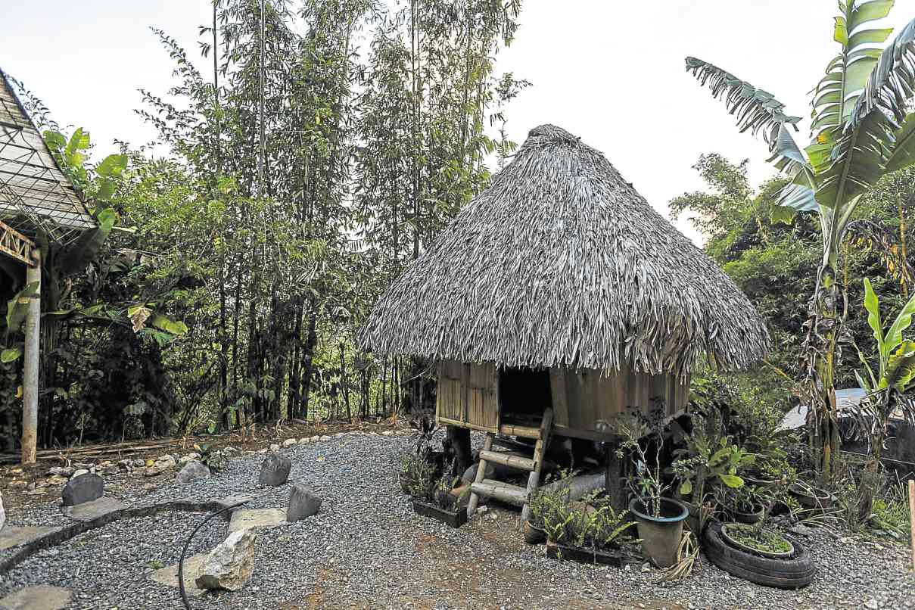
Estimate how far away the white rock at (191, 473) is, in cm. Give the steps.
Opposite edges: (175, 480), (210, 470)
Physical span ≈ 37.1 cm
Span in pixels = √((210 − 175)² + (480 − 470)²) = 36 px
Focal length ≈ 480 px
Distance = focal length × physical span / span in pixels = 480 × 37.1 / 36 = 494.7 cm
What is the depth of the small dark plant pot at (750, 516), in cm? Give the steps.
Opposite edges: (733, 518), (764, 516)
Physical span ≈ 25.4 cm
Span in pixels = √((764 − 733)² + (518 − 516)²) = 31 px
Distance = focal length × physical span / span in pixels = 480 × 25.4 / 31 = 393.3 cm
